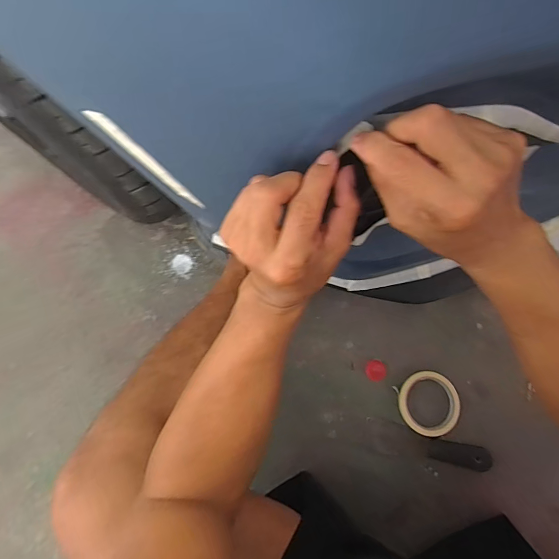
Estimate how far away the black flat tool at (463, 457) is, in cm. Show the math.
Opposite edges: (426, 448), (493, 462)
Actual size across the line of sight ≈ 11.2 cm
Apparent size = √((493 - 426)² + (462 - 448)²) = 68 px
Focal length ≈ 370 px
Depth = focal length · actual size / apparent size = 370 · 11.2 / 68 = 60.9 cm
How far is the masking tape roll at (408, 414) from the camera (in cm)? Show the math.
Opposite edges: (428, 370), (428, 438)
Actual size across the line of sight ≈ 11.3 cm
Apparent size = 438 - 370 = 68 px
Depth = focal length · actual size / apparent size = 370 · 11.3 / 68 = 61.5 cm
